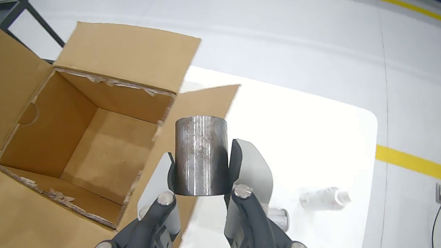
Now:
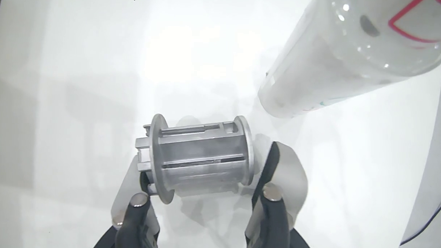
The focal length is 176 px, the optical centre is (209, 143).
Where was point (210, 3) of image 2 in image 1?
[281, 163]
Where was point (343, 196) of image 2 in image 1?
[327, 241]
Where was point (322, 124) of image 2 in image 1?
[318, 212]
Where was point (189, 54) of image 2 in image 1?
[273, 179]
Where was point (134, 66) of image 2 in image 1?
hidden
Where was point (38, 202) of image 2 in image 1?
[197, 226]
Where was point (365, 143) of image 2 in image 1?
[334, 221]
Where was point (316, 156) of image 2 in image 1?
[316, 223]
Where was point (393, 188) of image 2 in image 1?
[346, 240]
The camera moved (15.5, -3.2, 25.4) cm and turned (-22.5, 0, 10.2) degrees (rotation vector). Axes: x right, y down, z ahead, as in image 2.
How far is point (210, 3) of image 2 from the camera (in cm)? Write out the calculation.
Match in image 1: (281, 163)
Lens distortion: too large to triangulate
Depth by eye: about 12.7 cm
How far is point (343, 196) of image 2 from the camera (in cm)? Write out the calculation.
Match in image 1: (327, 241)
Lens distortion: too large to triangulate
Depth by eye: about 12.9 cm
